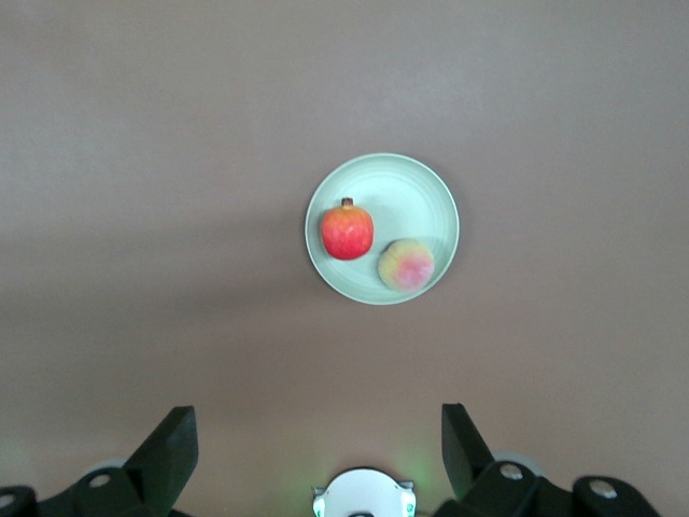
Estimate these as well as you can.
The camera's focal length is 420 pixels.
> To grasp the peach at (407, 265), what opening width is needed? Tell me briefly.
Something like 7.8 cm.
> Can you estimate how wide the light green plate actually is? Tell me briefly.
22.6 cm
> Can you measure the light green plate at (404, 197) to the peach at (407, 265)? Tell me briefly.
Estimated: 10.7 cm.
